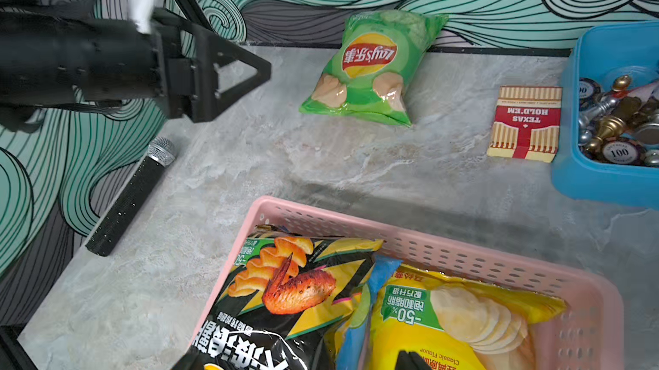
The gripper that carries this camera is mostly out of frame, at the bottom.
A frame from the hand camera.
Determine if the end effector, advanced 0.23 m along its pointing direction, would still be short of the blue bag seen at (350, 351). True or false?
False.
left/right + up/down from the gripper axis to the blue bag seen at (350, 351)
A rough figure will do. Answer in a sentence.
To line the gripper up with the blue bag seen at (350, 351) in its own frame, it should move 0.05 m to the right and 0.15 m down.
